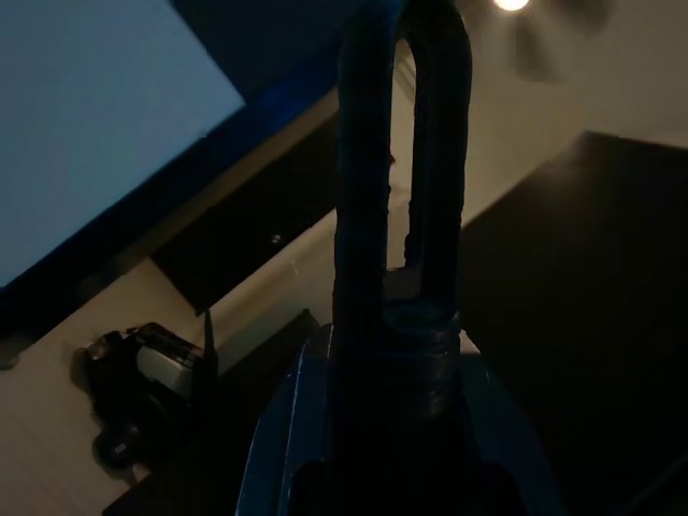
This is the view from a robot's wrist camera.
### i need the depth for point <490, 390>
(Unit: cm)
7.7 cm

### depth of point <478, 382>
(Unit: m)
0.078 m

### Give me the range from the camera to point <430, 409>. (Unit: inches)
3.0 in

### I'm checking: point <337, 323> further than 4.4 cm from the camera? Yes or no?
yes

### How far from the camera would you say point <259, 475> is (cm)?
6.7 cm

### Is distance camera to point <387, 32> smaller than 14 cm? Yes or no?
yes

